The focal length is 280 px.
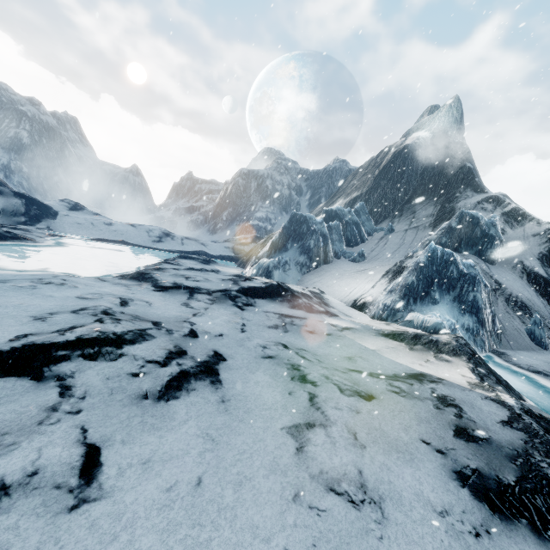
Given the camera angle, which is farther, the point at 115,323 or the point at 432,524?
the point at 115,323

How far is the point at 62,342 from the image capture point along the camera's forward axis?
594cm

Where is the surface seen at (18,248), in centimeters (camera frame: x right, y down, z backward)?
(-1877, -192, -2012)

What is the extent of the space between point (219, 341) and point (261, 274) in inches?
648

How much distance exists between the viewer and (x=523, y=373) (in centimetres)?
1340

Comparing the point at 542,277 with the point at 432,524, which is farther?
the point at 542,277

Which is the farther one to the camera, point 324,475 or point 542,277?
point 542,277

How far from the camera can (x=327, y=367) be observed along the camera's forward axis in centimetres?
830

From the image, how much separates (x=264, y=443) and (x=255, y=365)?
301cm

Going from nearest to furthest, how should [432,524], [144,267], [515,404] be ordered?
1. [432,524]
2. [515,404]
3. [144,267]

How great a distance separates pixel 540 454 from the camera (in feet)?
17.4

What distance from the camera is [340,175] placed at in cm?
7581

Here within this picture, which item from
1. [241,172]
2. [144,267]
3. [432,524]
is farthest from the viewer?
[241,172]

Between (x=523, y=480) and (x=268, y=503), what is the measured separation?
4.59 meters

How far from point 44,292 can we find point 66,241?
77.0 feet

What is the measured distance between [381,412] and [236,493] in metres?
3.95

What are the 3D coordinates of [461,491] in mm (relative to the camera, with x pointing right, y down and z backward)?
(3103, 3604, -4586)

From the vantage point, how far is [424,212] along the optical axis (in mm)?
35938

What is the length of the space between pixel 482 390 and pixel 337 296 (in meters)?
14.3

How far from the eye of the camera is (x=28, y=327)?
21.7ft

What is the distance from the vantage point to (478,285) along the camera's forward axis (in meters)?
18.2

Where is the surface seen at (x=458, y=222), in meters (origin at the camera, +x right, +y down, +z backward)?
(16.83, -4.85, -25.22)

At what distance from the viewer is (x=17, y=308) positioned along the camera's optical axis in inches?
315
